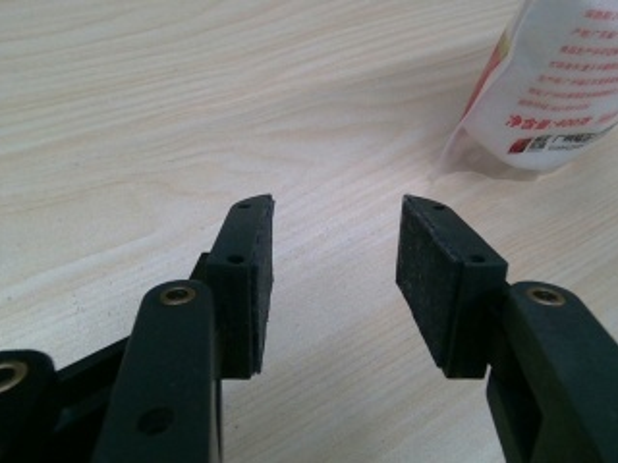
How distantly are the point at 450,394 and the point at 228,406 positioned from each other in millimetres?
73

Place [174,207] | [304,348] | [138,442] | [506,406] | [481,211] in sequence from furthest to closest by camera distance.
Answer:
[481,211]
[174,207]
[304,348]
[506,406]
[138,442]

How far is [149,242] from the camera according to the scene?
0.156 metres

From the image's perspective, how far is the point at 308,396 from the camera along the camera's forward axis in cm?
13.3

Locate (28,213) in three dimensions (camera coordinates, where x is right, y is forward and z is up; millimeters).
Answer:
(-105, 155, 7)

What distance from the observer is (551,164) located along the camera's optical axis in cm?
19.6

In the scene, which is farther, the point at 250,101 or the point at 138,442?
the point at 250,101

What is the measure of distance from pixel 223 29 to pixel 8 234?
15.3 cm

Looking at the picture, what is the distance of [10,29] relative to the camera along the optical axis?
0.209 meters

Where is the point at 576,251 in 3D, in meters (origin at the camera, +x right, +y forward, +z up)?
(0.116, 0.181, -0.009)

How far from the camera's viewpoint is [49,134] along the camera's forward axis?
0.579ft

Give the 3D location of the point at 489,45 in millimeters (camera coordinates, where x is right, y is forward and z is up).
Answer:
(113, 261, 117)

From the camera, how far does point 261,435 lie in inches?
4.94

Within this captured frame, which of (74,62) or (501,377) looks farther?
(74,62)

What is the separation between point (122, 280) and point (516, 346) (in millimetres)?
126

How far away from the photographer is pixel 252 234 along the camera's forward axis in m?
0.091

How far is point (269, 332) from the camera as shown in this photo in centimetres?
14.3

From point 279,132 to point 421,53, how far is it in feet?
0.370

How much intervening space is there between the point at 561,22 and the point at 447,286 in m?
0.105

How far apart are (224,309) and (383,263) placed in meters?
0.095

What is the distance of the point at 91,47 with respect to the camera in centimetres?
21.0

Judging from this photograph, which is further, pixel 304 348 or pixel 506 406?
pixel 304 348

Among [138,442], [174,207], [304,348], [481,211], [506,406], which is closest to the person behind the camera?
[138,442]
